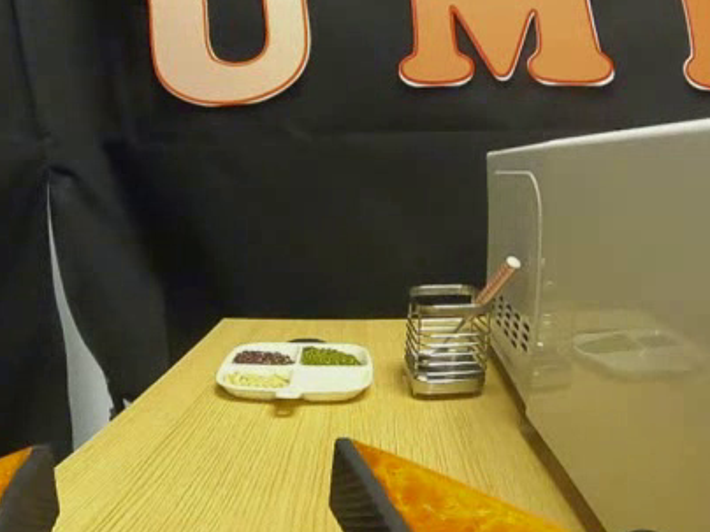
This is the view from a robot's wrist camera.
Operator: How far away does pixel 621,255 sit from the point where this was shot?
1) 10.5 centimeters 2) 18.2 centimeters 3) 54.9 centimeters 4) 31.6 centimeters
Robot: 4
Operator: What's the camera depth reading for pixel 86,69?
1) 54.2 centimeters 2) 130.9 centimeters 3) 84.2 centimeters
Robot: 3
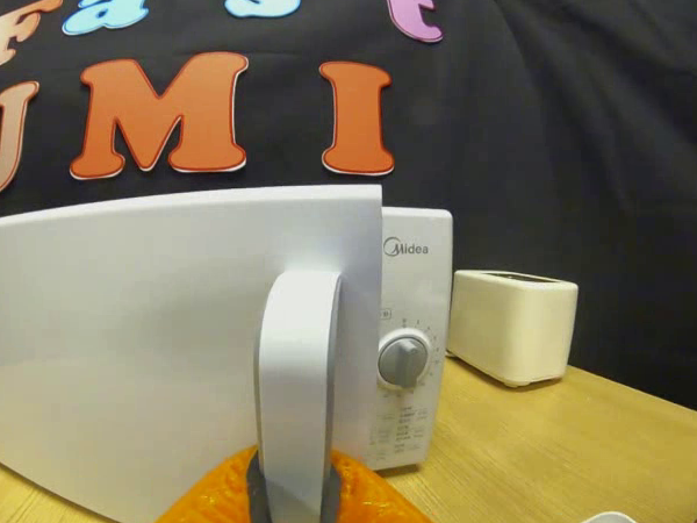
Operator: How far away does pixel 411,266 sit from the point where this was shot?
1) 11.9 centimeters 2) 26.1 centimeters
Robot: 2
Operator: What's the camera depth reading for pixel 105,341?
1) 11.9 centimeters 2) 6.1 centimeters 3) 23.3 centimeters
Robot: 1
